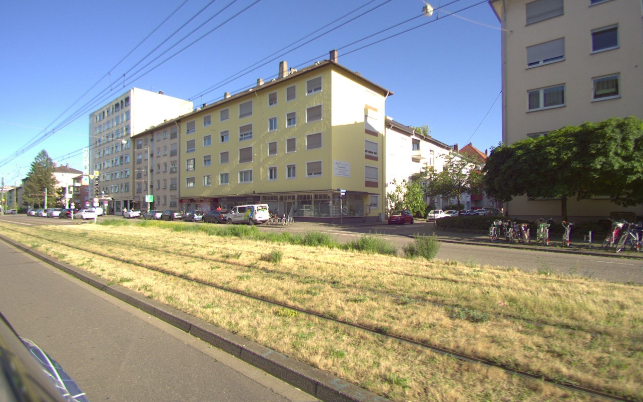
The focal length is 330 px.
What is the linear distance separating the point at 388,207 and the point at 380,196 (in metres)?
6.92

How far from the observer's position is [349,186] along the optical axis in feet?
114

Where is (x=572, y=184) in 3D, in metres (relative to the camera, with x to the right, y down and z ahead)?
(11.62, -0.68, 15.14)

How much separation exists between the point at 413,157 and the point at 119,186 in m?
58.9

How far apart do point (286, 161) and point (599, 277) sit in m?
31.4

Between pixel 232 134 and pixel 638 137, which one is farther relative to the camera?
pixel 232 134

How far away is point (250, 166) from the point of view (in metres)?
41.2

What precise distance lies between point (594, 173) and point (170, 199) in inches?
2162

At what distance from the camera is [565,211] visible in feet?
57.6

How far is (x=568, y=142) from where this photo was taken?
14.9 m

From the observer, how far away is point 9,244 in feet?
45.5

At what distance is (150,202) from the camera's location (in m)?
53.8

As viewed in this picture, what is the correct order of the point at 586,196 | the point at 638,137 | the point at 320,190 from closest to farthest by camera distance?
the point at 638,137 < the point at 586,196 < the point at 320,190

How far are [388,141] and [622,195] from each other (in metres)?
31.1

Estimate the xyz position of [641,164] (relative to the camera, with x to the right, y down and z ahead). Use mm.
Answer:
(13017, -1379, 13375)

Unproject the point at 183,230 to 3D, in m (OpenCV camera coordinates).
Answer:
(-7.10, 1.61, 17.77)

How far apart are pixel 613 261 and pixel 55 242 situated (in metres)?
20.5

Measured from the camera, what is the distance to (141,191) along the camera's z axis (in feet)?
207

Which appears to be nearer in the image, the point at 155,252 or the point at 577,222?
the point at 155,252

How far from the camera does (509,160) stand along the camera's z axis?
16.9 meters

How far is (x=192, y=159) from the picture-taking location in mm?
50619

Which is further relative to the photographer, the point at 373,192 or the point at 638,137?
the point at 373,192

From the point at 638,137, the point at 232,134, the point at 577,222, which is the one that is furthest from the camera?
the point at 232,134
